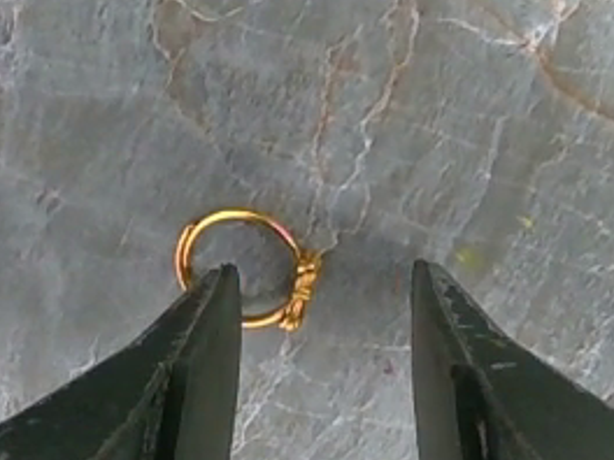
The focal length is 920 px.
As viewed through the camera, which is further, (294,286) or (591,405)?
(294,286)

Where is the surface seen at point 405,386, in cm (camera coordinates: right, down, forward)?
(1.8, 2.8, 16.6)

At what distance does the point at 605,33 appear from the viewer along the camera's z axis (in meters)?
0.135

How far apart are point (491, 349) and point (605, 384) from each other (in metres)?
0.065

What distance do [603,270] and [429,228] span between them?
30 millimetres

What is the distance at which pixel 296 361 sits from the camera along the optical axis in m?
0.165

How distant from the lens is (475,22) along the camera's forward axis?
0.136 m

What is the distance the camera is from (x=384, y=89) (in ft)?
0.465

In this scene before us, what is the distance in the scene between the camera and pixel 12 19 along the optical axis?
0.462ft

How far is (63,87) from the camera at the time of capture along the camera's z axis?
14.5 centimetres

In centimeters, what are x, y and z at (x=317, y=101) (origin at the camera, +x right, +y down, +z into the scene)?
(0.2, -2.0, 14.3)

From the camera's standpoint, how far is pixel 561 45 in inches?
5.38

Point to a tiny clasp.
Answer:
(240,266)

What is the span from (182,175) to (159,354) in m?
0.051

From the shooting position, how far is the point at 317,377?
16.6 centimetres

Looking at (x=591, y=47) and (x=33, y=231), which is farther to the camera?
(x=33, y=231)

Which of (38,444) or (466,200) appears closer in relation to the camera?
(38,444)
